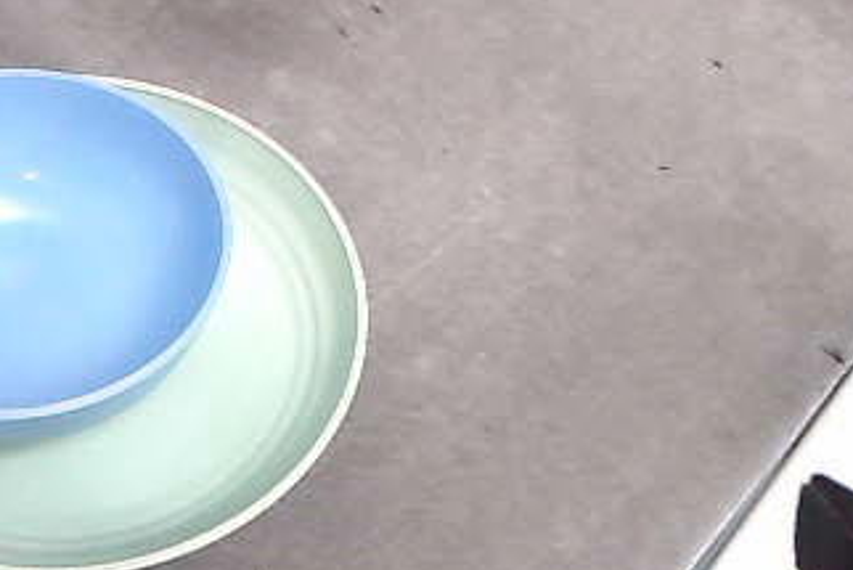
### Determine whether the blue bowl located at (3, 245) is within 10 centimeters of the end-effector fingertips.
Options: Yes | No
No

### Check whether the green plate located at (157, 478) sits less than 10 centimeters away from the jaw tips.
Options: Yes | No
No

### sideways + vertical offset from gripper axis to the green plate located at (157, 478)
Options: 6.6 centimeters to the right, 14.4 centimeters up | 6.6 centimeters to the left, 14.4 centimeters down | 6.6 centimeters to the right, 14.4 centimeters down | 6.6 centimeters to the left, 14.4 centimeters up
6.6 centimeters to the left, 14.4 centimeters down

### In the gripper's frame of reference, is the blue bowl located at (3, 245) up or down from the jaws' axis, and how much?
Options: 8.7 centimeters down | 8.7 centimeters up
8.7 centimeters down

